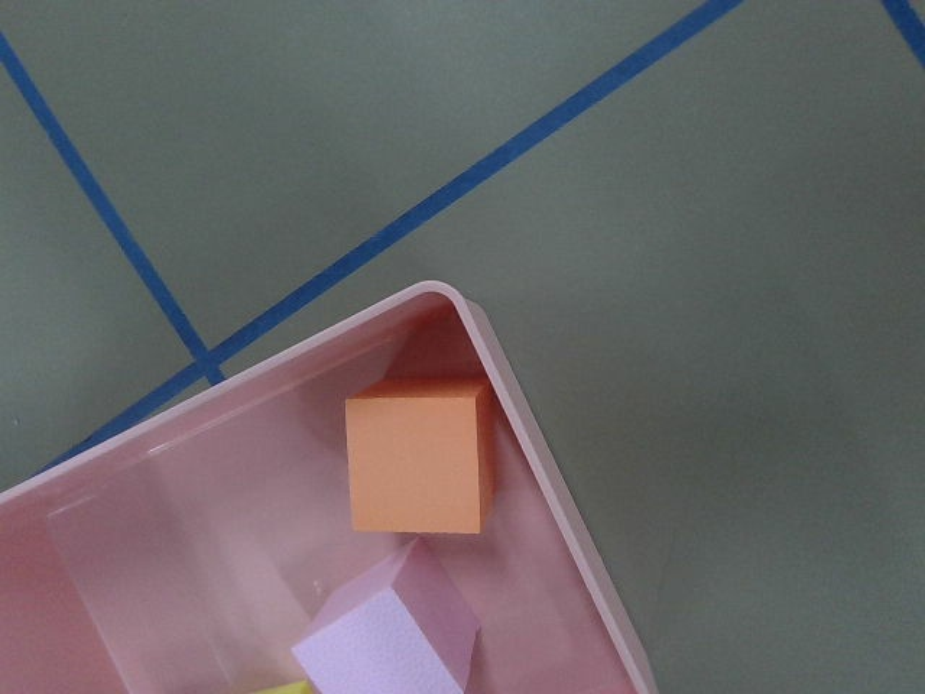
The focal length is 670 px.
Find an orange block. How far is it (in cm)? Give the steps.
Position in the image: (419, 433)
Edges: (348, 457), (490, 455)
Apparent span = sqrt((490 - 348)^2 + (457 - 455)^2) = 142 px
Physical span ≈ 6.6 cm
Depth = focal length * physical span / apparent span = 670 * 6.6 / 142 = 31.1 cm
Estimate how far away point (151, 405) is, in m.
0.39
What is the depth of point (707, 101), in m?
0.33
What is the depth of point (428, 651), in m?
0.31
